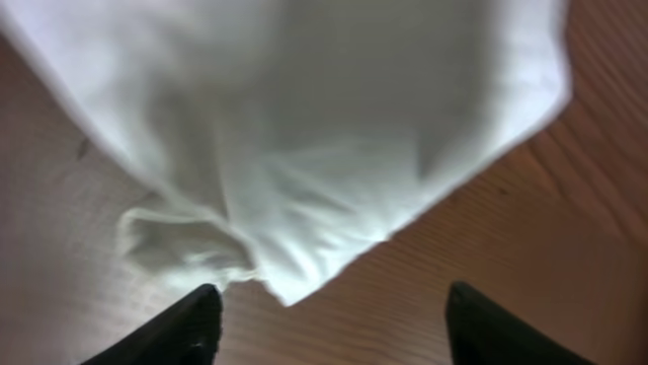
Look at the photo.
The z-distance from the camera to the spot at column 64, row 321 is 15.8 centimetres.
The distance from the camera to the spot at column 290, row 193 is 17.2 centimetres.
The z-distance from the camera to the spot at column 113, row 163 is 14.3 centimetres.
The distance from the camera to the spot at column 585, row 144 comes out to 23.2 centimetres.
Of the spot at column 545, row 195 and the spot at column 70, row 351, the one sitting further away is the spot at column 545, row 195.
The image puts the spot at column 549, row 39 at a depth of 19.4 centimetres.
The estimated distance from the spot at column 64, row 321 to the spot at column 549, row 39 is 30.4 centimetres.
